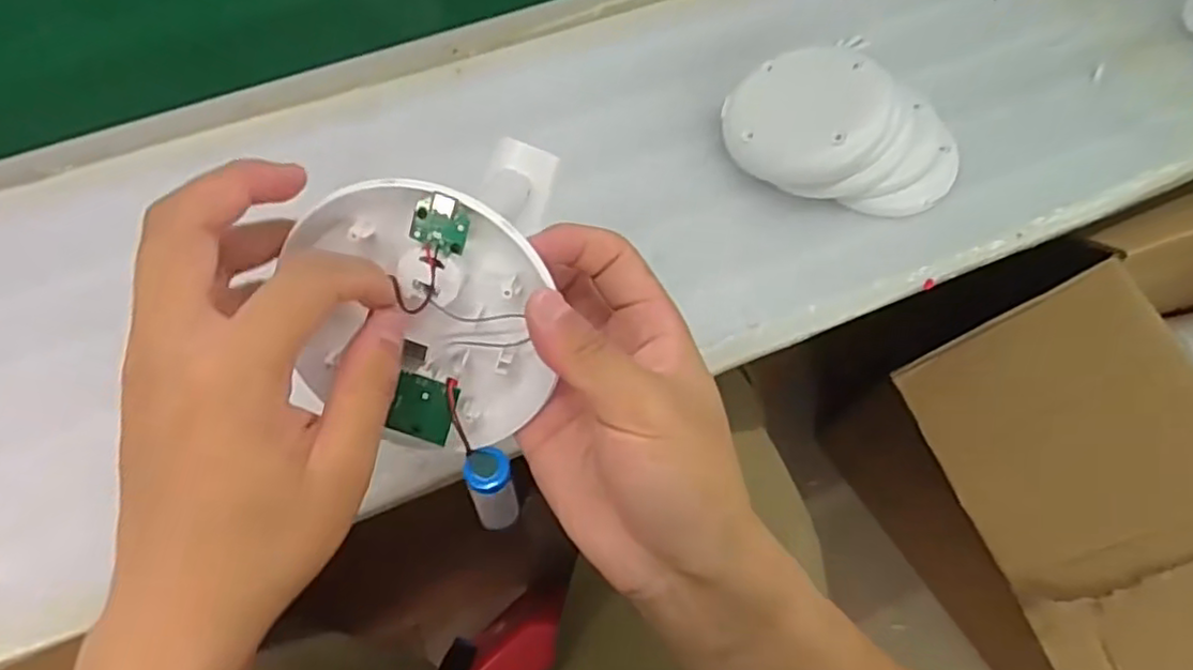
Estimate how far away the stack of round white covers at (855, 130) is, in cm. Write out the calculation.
Opposite edges: (721, 134), (951, 134)
True size ~ 15.8 cm
Size in the image = 951 - 721 = 230 px
Focal length ~ 700 px
Depth = focal length * true size / size in the image = 700 * 15.8 / 230 = 48.1 cm
